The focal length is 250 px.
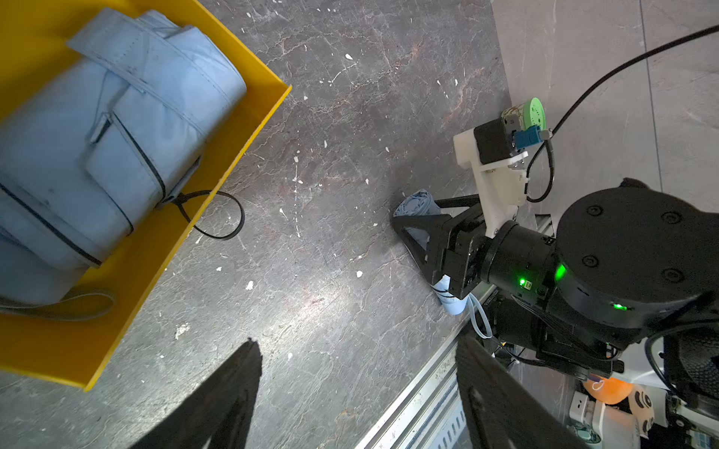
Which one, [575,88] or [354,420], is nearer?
[354,420]

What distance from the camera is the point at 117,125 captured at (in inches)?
5.16

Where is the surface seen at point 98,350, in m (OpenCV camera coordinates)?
(-0.126, 0.062, 0.122)

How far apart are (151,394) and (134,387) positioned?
0.012 metres

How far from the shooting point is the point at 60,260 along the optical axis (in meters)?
0.126

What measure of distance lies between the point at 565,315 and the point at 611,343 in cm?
2.5

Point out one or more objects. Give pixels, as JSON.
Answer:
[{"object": "open yellow drawer", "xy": [156, 264]}]

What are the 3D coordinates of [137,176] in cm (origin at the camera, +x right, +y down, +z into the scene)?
(-11.9, -2.0, 13.5)

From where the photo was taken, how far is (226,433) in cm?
7.8

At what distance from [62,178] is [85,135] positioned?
0.88 inches

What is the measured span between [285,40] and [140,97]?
0.149 meters

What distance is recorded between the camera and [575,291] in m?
0.129

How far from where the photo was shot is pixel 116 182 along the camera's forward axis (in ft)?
0.427

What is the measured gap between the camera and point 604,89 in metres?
0.468

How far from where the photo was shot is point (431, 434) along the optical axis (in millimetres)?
331

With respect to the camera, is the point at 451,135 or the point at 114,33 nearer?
the point at 114,33

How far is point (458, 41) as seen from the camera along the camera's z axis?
0.409 meters

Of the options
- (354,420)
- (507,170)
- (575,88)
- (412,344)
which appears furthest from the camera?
(575,88)
